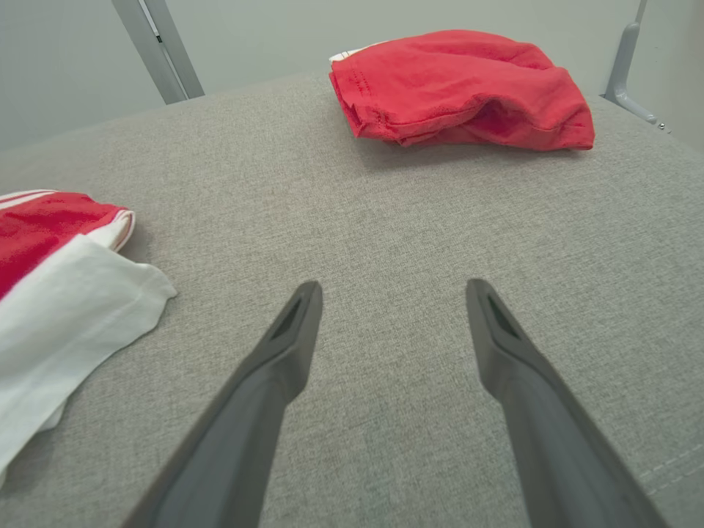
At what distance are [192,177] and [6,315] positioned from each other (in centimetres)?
14.2

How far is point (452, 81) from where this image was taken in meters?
0.218

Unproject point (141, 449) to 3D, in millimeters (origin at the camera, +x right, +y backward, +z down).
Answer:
(-84, -149, 74)

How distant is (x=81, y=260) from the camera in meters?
0.160

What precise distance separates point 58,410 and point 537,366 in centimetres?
19.2

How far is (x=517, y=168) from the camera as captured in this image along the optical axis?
0.225m

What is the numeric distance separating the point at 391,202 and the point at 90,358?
170 millimetres

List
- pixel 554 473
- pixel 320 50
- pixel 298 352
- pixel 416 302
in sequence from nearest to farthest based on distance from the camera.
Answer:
pixel 554 473 < pixel 298 352 < pixel 416 302 < pixel 320 50

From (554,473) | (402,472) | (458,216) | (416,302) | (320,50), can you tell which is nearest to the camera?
(554,473)

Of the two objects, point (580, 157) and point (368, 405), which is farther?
point (580, 157)

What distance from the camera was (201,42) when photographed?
2.114 feet

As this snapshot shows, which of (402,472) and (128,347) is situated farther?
(128,347)

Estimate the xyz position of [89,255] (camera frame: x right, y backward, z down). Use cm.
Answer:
(-11.3, -16.1, -0.4)

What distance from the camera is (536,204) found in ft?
0.660

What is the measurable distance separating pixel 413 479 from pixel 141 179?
264 millimetres

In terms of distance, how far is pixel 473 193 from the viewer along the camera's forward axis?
0.697 ft

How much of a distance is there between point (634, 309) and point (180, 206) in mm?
261

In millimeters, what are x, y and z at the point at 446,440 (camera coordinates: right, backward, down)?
(36, -136, 67)

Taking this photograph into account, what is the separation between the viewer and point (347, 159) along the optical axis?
25.0cm

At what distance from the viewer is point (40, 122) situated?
25.85 inches

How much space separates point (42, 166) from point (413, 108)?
319 millimetres

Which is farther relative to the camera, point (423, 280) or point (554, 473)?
point (423, 280)

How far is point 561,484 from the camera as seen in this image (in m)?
0.056
